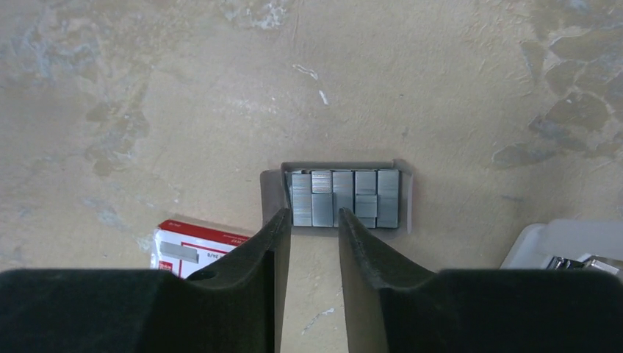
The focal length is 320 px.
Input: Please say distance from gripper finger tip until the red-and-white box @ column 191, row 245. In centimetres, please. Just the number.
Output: 10.1
